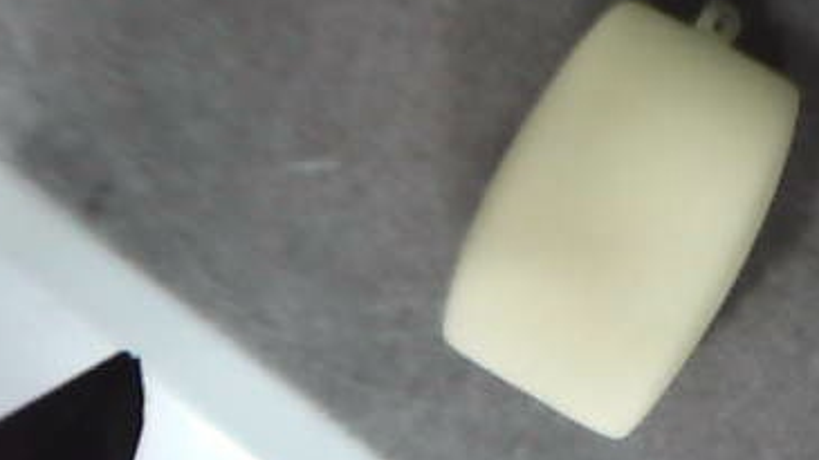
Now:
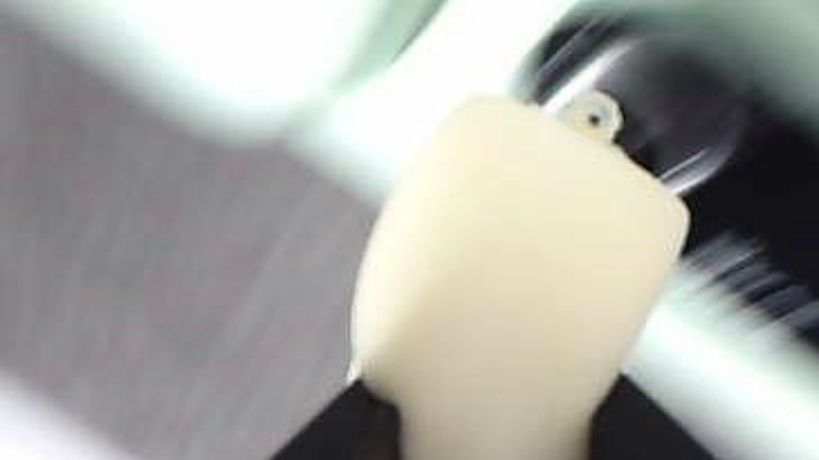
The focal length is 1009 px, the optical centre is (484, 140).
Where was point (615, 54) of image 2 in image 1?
out of view
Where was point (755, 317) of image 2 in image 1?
out of view
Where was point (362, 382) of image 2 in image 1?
on the gripper
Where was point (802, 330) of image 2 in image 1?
out of view
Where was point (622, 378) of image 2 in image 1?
on the gripper
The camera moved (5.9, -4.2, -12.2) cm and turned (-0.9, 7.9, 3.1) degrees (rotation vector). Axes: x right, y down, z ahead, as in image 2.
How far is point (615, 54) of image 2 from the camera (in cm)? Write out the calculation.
In image 1: out of view, so can't triangulate
Depth by eye ~ 19.0 cm
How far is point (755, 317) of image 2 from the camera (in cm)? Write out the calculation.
In image 1: out of view, so can't triangulate
Depth by eye ~ 21.8 cm
